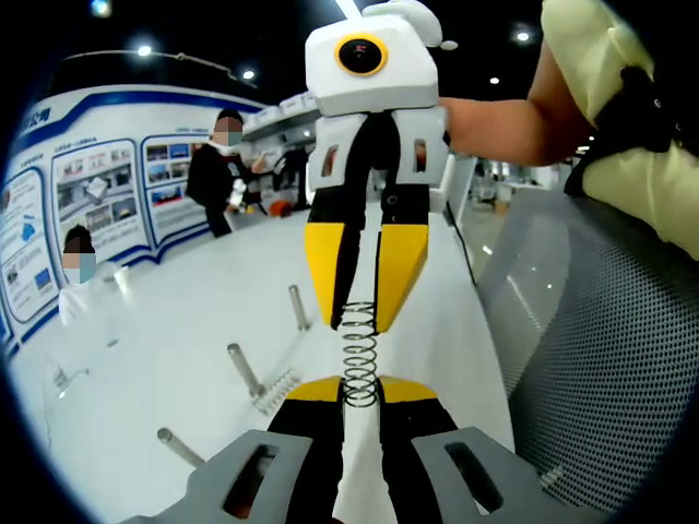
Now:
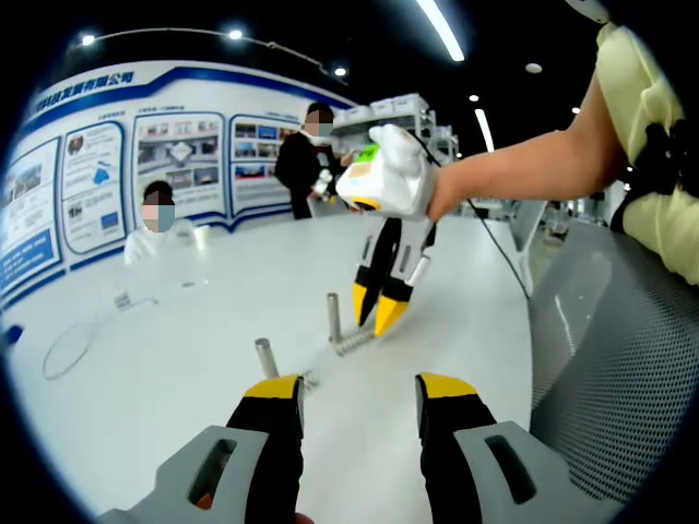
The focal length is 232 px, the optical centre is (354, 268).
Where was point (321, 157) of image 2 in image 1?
[232, 167]
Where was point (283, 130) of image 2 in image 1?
[194, 145]
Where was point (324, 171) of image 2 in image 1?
[238, 181]
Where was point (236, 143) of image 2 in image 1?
[149, 168]
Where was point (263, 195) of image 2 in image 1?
[183, 218]
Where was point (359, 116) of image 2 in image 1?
[270, 117]
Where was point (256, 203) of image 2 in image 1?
[176, 228]
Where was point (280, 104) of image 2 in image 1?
[189, 118]
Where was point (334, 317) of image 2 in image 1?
[244, 370]
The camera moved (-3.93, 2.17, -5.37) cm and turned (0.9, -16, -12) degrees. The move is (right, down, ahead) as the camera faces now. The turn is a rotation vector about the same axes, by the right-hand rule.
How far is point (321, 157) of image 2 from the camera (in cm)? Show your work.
In image 1: (232, 167)
Lens distortion: too large to triangulate
Depth by eye ≈ 152.2 cm
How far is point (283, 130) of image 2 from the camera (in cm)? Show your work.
In image 1: (194, 145)
Lens distortion: too large to triangulate
Depth by eye ≈ 225.7 cm
